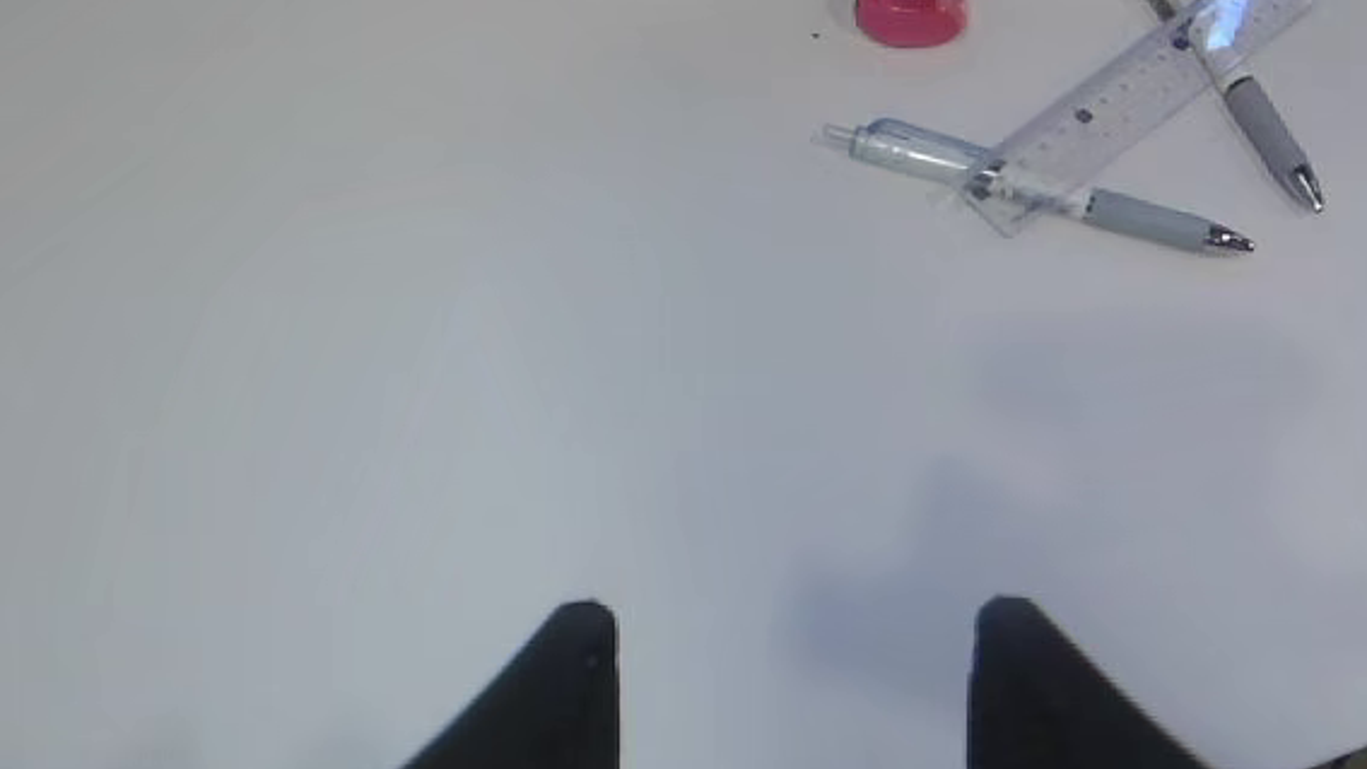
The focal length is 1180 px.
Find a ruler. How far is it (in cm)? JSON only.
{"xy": [1052, 157], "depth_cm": 41.1}
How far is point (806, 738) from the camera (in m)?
0.331
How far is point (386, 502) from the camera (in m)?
0.361
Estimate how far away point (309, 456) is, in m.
0.368
